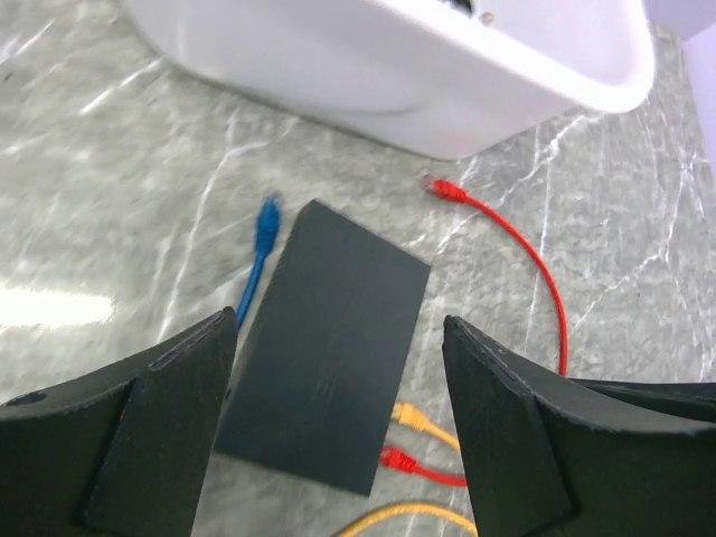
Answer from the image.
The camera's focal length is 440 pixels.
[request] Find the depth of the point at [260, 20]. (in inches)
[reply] Roughly 8.6 in.
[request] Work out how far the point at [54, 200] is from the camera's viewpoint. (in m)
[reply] It's roughly 0.232 m from the lens.
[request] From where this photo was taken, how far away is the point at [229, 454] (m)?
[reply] The camera is 0.225 m from the point at [229, 454].
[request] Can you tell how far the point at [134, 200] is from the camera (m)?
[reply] That's 0.252 m.
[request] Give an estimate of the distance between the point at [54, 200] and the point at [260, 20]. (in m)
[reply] Close to 0.144 m.
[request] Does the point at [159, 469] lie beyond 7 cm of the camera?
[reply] Yes
